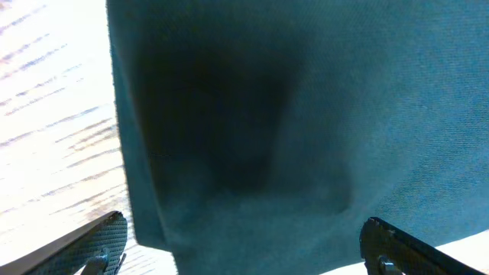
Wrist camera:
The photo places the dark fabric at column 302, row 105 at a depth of 4.9 inches.
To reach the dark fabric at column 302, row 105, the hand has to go right.
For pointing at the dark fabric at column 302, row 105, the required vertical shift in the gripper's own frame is up.
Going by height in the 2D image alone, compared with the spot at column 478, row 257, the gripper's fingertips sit higher.
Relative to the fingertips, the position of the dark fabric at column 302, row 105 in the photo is higher.
